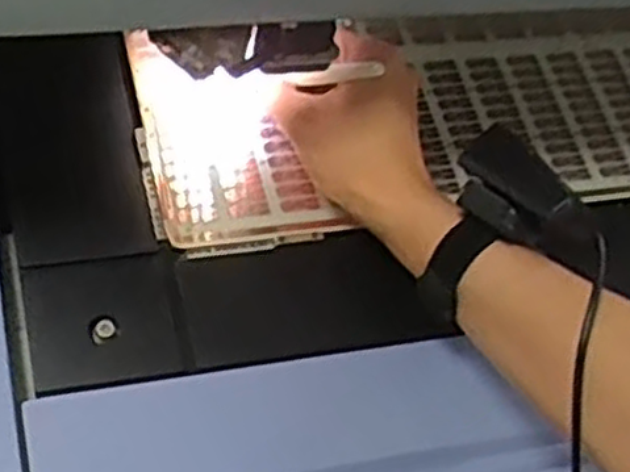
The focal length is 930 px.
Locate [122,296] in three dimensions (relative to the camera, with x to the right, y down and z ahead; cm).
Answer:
(-10.2, 3.2, 48.8)

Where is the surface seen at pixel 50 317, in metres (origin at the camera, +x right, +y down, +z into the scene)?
(-0.138, 0.043, 0.478)

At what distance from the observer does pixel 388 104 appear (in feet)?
1.658

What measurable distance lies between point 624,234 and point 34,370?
1.203 feet

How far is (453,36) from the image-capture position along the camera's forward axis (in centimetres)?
62.7

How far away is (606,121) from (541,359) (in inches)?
9.98

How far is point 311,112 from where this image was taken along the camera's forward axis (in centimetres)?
50.5

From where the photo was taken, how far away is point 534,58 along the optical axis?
633mm

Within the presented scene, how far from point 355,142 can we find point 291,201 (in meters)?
0.065

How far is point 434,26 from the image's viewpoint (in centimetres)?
62.7

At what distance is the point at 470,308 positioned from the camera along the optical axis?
451mm

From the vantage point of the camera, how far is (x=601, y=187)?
59.3 centimetres

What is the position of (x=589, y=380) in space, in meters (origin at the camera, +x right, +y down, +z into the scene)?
(0.116, 0.062, 0.398)

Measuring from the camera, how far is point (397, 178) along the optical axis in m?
0.492

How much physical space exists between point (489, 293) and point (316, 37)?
0.509ft

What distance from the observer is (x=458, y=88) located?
1.994ft
